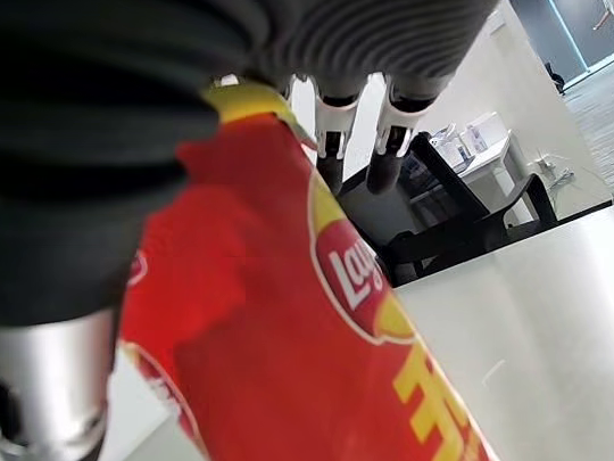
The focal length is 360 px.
For this image, determine the depth of the point at column 339, row 314. [m] Roughly is fine.
0.08 meters
For this image, determine the depth of the point at column 162, row 276. [m] Roughly is fine.
0.08 meters
For this image, determine the depth of the point at column 301, row 414. [m] Roughly is fine.
0.08 meters
For this image, determine the depth of the point at column 110, row 353. [m] Roughly is fine.
0.06 meters
For this image, determine the depth of the point at column 328, row 166. [m] Roughly is fine.
0.18 meters
